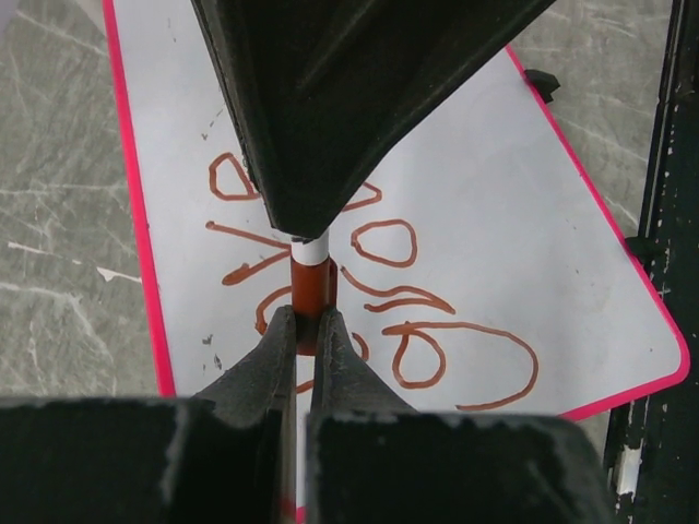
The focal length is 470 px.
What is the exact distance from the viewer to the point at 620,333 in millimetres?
276

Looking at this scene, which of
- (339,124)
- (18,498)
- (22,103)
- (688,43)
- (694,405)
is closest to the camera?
(18,498)

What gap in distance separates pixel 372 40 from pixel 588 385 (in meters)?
0.233

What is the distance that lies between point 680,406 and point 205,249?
313 millimetres

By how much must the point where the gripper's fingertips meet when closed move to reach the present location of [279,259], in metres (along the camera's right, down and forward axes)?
(-0.023, -0.020, 0.074)

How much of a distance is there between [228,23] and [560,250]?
27.0 cm

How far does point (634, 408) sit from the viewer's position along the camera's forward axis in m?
0.313

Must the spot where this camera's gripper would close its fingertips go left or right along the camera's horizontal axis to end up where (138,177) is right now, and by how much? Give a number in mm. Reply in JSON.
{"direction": "left", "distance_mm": 89}

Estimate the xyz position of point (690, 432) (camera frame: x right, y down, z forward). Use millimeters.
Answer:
(218, 109, 304)

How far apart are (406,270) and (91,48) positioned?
486mm

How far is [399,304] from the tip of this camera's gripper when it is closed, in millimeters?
92

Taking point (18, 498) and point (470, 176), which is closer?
point (18, 498)

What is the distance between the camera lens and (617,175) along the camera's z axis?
14.45 inches

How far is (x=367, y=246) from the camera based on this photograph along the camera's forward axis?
0.801ft

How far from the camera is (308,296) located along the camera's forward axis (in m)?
0.135

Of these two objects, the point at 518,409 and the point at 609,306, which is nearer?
the point at 518,409

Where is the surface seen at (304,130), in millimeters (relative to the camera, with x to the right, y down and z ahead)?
(-9, -25, 88)

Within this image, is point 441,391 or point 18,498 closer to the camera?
point 18,498

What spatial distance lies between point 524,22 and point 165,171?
0.187 meters

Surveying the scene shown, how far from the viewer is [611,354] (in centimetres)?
26.6

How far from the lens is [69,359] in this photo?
0.399 metres

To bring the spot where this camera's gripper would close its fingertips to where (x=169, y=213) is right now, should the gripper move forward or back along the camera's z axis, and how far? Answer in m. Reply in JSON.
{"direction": "forward", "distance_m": 0.066}

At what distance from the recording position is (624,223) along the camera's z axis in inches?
13.97

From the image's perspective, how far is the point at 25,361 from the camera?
40.6 centimetres

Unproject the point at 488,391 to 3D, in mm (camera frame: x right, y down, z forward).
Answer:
(67, 62, 228)

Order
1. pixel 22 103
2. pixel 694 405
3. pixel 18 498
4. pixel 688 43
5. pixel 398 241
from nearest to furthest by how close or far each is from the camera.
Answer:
pixel 18 498 → pixel 398 241 → pixel 694 405 → pixel 688 43 → pixel 22 103

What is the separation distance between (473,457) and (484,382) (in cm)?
20.9
